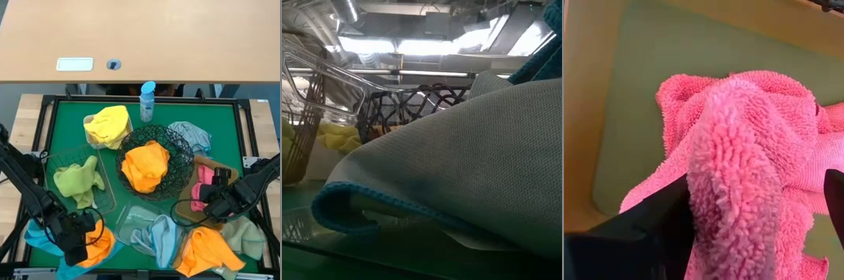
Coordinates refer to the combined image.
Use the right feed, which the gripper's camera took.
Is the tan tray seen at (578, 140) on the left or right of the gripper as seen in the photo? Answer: left
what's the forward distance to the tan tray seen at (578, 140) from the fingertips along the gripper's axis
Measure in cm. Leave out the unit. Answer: 4.9
